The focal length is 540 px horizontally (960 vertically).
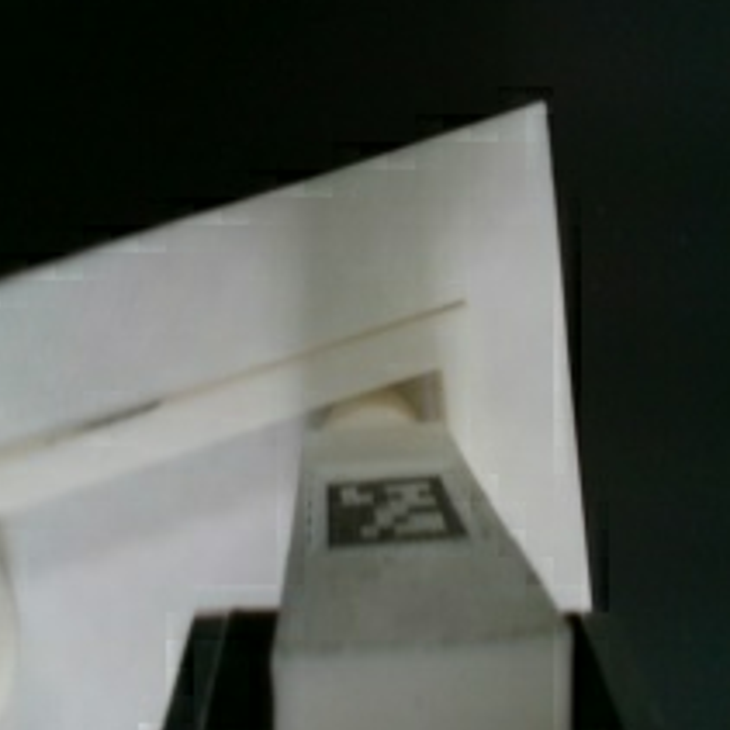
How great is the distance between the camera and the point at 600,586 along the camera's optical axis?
14.8cm

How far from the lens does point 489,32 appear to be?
0.139 metres

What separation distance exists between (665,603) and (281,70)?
13.0 cm

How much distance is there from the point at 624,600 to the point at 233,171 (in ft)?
0.402

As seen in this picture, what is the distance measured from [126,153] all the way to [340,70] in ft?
0.185

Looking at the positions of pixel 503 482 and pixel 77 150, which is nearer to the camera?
pixel 503 482

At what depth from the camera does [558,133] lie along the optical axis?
14.0 centimetres

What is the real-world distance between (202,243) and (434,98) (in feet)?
0.204

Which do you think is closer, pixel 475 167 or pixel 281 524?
pixel 475 167

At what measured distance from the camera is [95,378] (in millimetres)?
117

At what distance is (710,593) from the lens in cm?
14.9

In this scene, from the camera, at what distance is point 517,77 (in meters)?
0.139

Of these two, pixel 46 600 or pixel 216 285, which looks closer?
pixel 216 285

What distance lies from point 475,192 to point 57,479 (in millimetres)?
96

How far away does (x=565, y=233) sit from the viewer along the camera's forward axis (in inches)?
5.59

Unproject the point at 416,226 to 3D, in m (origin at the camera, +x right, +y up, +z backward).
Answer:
(0.011, 0.016, -0.115)

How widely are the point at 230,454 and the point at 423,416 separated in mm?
53

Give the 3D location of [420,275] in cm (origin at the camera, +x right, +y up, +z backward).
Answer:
(1.2, 1.1, -11.6)

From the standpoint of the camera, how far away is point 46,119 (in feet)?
0.460

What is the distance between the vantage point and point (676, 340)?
144 millimetres

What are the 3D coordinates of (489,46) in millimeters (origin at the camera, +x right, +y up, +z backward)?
(32, 46, -139)
